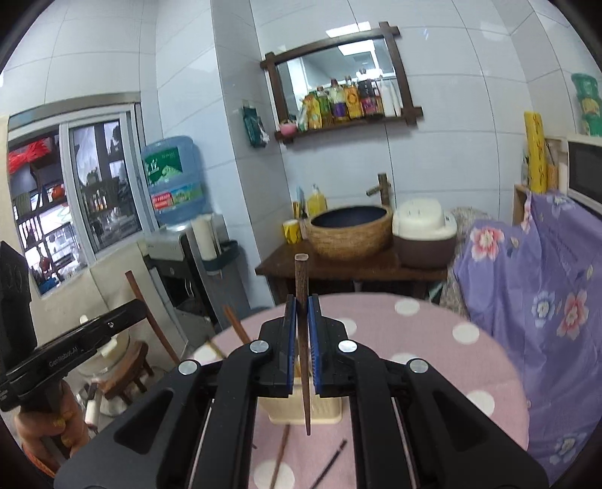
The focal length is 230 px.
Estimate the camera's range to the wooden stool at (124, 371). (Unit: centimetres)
43.4 centimetres
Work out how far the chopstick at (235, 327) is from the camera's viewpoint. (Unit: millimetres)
332 millimetres
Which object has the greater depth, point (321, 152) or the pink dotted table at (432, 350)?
Point (321, 152)
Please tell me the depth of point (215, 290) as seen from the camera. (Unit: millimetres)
998 millimetres
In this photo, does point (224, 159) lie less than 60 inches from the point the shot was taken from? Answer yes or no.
Yes
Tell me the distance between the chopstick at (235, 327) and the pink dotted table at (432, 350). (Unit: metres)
0.404 metres
